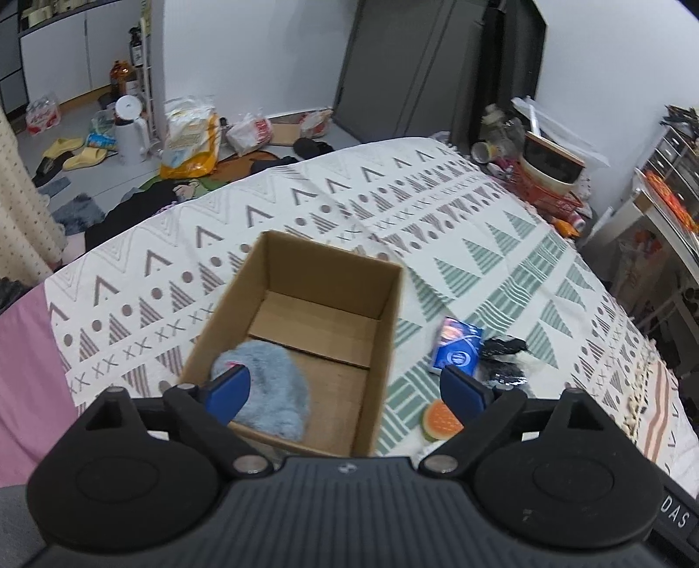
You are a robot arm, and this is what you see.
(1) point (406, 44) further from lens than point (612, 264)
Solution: Yes
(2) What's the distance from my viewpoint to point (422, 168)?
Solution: 62.2 centimeters
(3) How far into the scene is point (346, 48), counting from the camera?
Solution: 131.6 centimeters
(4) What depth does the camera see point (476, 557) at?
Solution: 3.4 centimeters
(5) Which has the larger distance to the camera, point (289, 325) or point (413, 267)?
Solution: Point (413, 267)
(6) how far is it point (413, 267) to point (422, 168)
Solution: 27.5 centimeters
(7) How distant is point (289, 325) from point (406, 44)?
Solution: 136.3 centimeters
